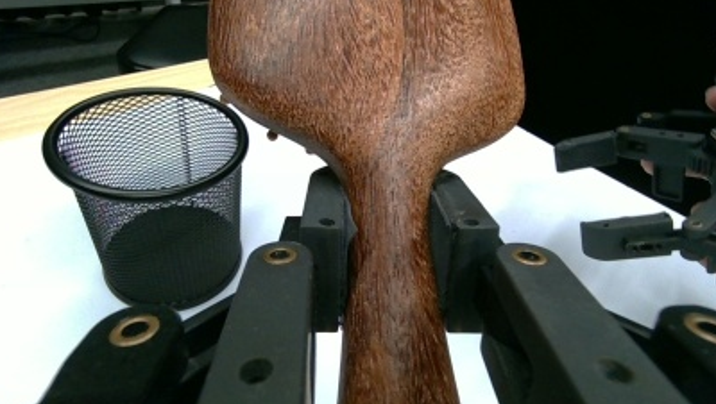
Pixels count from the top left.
**Judge whether the point at 249,229 lies more than 63 cm away from the camera.**
No

**the depth at the point at 190,392, in centimetres? Digits only.**
6.3

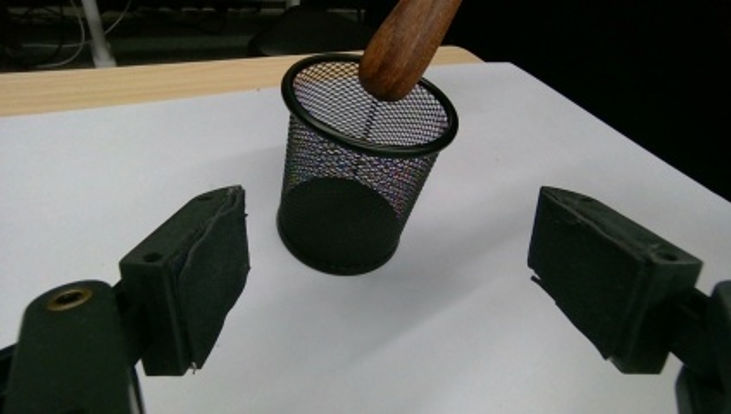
**Judge whether the point at 231,168 lies more than 10 cm away from the camera.**
Yes

**the depth at the point at 418,100, in centimetres? Digits only.**
21.5

